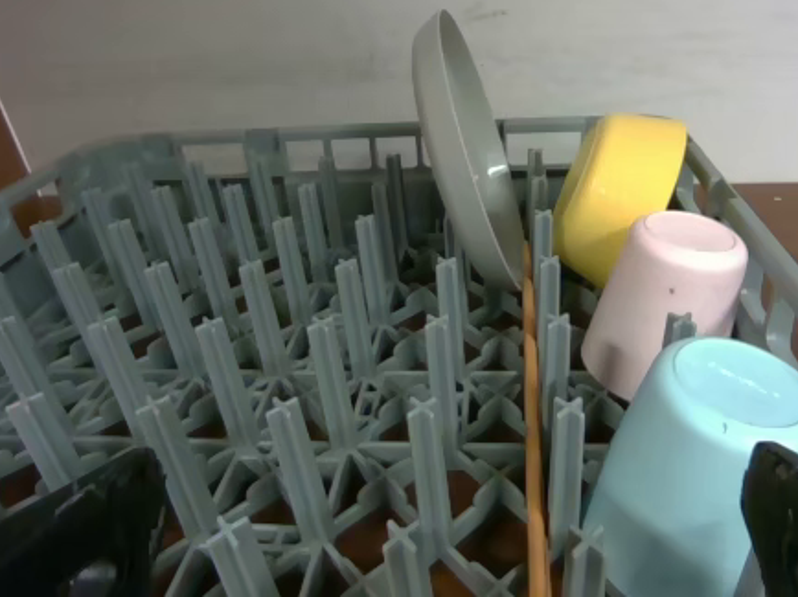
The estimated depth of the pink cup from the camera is 10.8 inches.
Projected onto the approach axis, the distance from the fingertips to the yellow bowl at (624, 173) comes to 9.9 inches.
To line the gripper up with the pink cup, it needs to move 4.0 inches to the right.
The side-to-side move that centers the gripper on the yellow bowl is 3.6 inches to the right.
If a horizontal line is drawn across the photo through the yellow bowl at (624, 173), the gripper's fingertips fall below it.
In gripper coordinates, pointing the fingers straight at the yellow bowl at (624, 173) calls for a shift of 3.6 inches to the right and 1.1 inches down.
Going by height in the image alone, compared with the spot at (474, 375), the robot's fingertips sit lower.
